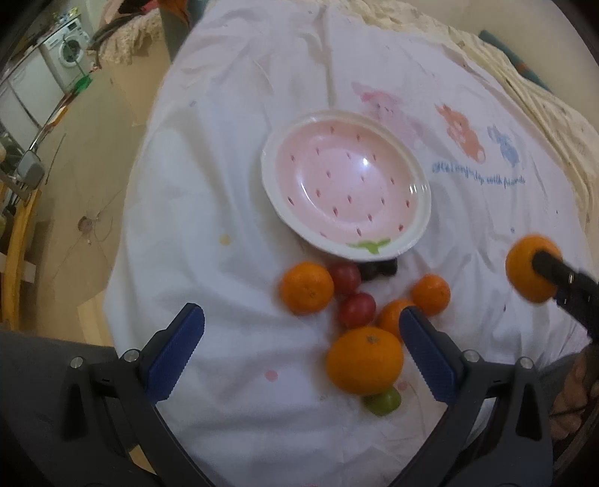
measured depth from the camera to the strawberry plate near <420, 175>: 25.6 centimeters
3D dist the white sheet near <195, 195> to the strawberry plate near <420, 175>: 26.2 centimeters
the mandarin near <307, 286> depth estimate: 18.1 centimeters
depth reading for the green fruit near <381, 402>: 15.4 centimeters
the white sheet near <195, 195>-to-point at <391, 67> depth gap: 16.1 centimeters
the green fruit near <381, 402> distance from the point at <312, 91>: 39.3 centimeters
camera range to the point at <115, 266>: 19.6 centimeters
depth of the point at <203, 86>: 23.5 centimeters
